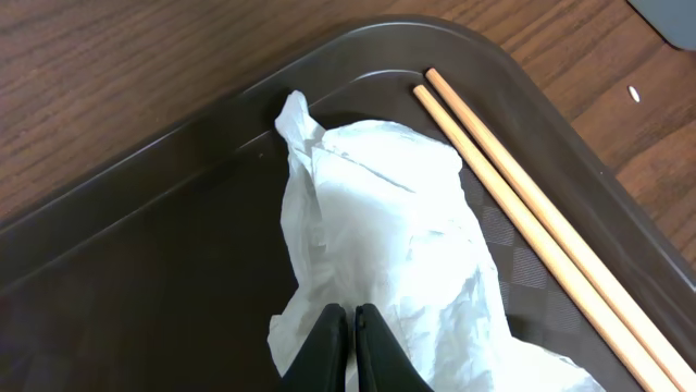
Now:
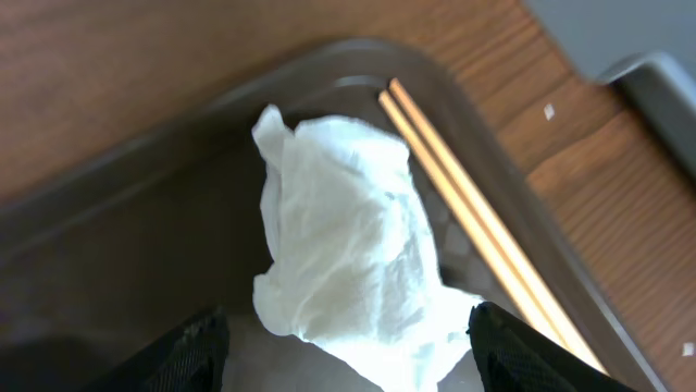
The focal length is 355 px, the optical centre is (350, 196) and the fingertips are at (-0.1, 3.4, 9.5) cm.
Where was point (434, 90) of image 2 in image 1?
[487, 75]
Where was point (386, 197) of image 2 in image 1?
[437, 220]
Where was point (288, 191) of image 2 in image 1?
[315, 206]
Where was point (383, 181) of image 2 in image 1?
[431, 197]
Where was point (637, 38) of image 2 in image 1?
out of view
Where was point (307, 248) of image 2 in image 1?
[340, 280]
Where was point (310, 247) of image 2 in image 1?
[344, 279]
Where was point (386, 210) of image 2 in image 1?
[439, 235]
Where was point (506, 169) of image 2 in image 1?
[588, 168]
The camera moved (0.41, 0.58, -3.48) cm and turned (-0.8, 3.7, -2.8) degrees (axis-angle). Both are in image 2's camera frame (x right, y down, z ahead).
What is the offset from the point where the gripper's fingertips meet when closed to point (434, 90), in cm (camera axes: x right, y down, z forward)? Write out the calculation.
In image 1: (487, 75)
Lens distortion: small
With the camera's turn undone = (487, 75) rotated by (0.8, -3.7, 2.8) degrees = (468, 78)
Shift in x = 468 − 434 = 34 px
Pixels from centre = 468 − 350 = 118 px
Depth = (focal length × move right − pixels from centre × move ahead) / shift = (355 × 0.41 − 118 × (-3.48)) / 34 = (145.55 − (-410.64)) / 34 = 556.19 / 34 = 16.4 cm
Right of the camera = (x − centre x) × depth / focal length = (434 − 350) × 16.4 / 355 = 3.9 cm
Down from the camera = (y − centre y) × depth / focal length = (90 − 196) × 16.4 / 355 = -4.9 cm
Offset = (right, down, depth) − fingertips = (3.9, -4.9, 16.4) − (-0.1, 3.4, 9.5) = (4.0, -8.3, 6.9) cm
Would closing now pinch that exact spot? no
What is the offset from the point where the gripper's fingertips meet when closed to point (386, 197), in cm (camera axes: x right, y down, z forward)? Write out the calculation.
In image 1: (437, 220)
Lens distortion: small
With the camera's turn undone = (437, 220) rotated by (0.8, -3.7, 2.8) degrees = (412, 218)
Shift in x = 412 − 386 = 26 px
Pixels from centre = 412 − 350 = 62 px
Depth = (focal length × move right − pixels from centre × move ahead) / shift = (355 × 0.41 − 62 × (-3.48)) / 26 = (145.55 − (-215.76)) / 26 = 361.31 / 26 = 13.9 cm
Right of the camera = (x − centre x) × depth / focal length = (386 − 350) × 13.9 / 355 = 1.4 cm
Down from the camera = (y − centre y) × depth / focal length = (197 − 196) × 13.9 / 355 = 0.0 cm
Offset = (right, down, depth) − fingertips = (1.4, 0.0, 13.9) − (-0.1, 3.4, 9.5) = (1.5, -3.4, 4.4) cm
Would closing now pinch that exact spot? no
